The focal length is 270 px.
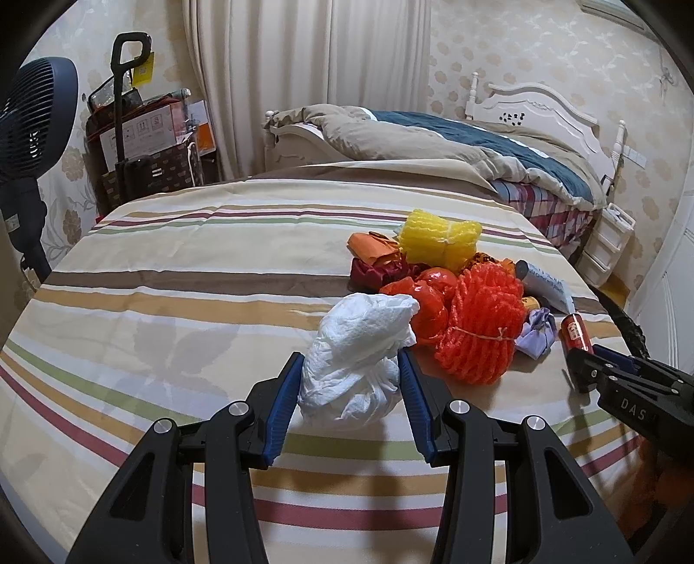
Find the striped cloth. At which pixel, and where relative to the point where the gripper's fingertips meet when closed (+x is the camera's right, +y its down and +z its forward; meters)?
(173, 303), offset (-0.151, -0.024, 0.064)

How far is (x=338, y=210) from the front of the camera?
32.8 centimetres

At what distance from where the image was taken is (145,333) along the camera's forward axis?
0.168m

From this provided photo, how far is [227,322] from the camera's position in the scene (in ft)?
0.610

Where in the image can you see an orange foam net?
[481,321]

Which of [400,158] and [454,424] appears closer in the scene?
[454,424]

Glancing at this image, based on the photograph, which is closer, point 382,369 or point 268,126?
point 382,369

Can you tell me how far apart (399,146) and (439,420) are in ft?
2.002

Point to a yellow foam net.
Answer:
[437,236]

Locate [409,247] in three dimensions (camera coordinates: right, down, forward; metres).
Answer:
(0.052, -0.038, 0.223)

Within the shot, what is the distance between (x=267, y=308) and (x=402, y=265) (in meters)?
0.113

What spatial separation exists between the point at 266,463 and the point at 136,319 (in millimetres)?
201

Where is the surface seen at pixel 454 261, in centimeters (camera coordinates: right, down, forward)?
(8.9, -2.5, 21.0)

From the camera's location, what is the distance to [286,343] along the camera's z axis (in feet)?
0.578

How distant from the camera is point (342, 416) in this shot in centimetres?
9.7

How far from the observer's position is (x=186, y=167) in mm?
837

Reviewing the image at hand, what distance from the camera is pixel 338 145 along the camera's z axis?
0.682 metres

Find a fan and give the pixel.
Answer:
(31, 122)

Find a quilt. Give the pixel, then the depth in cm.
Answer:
(433, 139), 54.9 cm

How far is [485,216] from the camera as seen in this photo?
0.351 metres

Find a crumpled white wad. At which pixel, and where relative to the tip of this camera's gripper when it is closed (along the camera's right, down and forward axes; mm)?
(365, 321), offset (7, -23, -25)

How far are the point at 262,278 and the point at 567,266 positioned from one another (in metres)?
0.382

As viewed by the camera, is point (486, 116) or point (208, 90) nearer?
point (208, 90)
